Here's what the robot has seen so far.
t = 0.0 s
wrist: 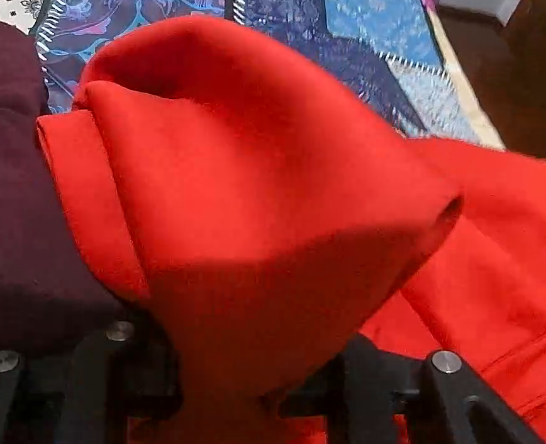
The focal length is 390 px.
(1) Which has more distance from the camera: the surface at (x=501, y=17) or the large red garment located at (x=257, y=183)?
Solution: the surface at (x=501, y=17)
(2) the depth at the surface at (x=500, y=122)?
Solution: roughly 127.7 centimeters
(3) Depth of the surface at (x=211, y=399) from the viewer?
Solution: roughly 7.3 centimeters
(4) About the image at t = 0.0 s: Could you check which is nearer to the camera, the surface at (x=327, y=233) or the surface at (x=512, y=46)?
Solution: the surface at (x=327, y=233)
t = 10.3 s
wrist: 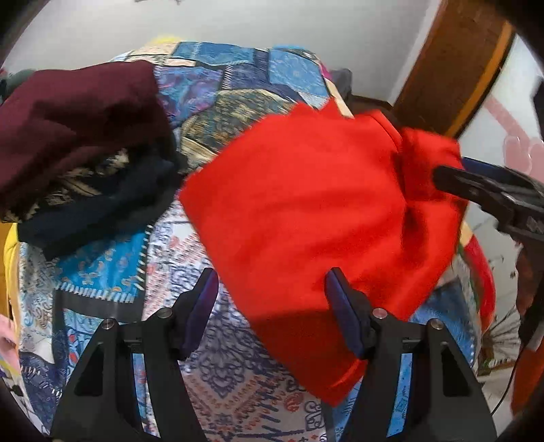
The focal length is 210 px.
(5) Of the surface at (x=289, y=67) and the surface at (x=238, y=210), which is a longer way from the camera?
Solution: the surface at (x=289, y=67)
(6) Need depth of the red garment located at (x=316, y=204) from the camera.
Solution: roughly 14.2 centimeters
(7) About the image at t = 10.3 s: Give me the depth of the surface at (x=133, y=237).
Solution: roughly 23.1 centimeters
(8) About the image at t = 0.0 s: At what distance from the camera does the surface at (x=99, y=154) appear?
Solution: roughly 8.9 centimeters
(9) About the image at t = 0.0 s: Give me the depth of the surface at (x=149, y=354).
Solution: roughly 7.7 centimeters
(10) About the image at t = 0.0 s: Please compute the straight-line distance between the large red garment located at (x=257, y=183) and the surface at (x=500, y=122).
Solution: roughly 153.4 centimeters
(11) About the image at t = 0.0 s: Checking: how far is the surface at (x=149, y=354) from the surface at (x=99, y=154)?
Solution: roughly 5.0 centimeters
